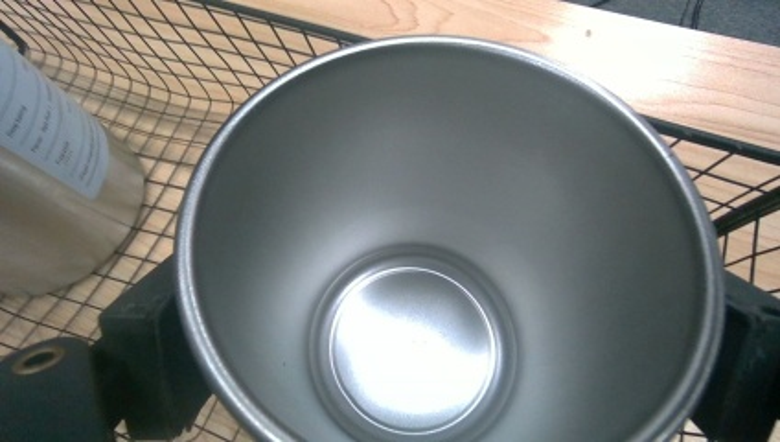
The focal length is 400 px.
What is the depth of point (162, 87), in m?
0.23
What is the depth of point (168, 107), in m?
0.22
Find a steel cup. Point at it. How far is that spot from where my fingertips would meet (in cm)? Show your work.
Where the fingertips would meet: pixel (420, 244), depth ≈ 11.2 cm
Steel cup: pixel (442, 240), depth ≈ 12.1 cm
Forward = object depth − fingertip depth = 12.1 − 11.2 = 0.9 cm
Right of the fingertips ≈ 0.7 cm
Down from the fingertips ≈ -0.1 cm
Distance = √(forward² + right² + down²) = √(0.9² + 0.7² + (-0.1)²) = 1.1 cm
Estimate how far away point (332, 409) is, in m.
0.10
